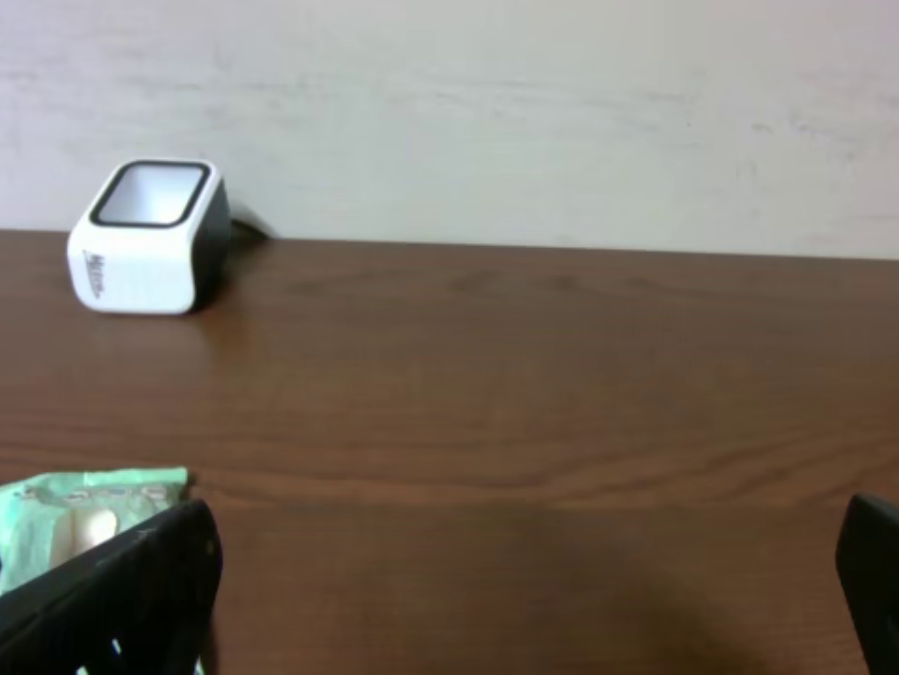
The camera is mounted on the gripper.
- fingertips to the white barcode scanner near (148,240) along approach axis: 334 mm
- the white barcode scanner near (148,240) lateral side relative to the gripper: Left
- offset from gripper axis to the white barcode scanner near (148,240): Left: 260 mm / down: 43 mm
